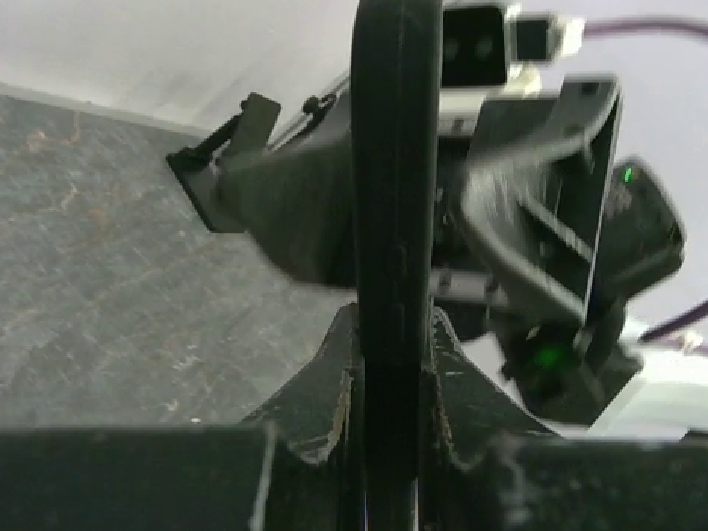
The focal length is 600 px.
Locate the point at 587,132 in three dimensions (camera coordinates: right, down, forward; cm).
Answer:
(8.4, -4.8, 20.4)

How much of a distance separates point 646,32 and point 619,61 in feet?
0.181

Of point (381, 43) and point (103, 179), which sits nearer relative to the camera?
point (381, 43)

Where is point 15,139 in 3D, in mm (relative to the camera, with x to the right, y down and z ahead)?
(-299, -112, 545)

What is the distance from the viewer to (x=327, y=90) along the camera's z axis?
3.317 feet

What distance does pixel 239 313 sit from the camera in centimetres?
65.5

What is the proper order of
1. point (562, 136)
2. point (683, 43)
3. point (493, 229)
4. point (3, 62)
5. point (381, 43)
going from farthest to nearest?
point (683, 43) > point (3, 62) > point (562, 136) > point (493, 229) > point (381, 43)

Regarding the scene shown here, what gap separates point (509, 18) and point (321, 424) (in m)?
0.249

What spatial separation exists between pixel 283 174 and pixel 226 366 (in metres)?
0.398

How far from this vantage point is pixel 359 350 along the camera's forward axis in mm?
110

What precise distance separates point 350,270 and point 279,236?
3.7 cm

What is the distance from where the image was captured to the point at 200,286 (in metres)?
0.631

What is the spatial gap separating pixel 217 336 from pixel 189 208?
18.1 centimetres

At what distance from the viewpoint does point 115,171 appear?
633 mm

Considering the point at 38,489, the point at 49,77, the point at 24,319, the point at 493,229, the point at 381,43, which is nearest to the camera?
the point at 38,489

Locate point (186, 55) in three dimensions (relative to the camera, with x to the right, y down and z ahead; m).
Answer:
(-0.202, -0.256, 0.727)

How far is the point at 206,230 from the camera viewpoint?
2.302ft

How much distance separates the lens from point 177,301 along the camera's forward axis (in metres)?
0.587

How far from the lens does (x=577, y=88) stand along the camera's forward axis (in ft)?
0.751

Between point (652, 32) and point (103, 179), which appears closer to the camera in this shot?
point (103, 179)

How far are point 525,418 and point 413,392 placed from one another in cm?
3.0

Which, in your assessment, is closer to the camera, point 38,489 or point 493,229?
point 38,489

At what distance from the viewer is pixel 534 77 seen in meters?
0.286
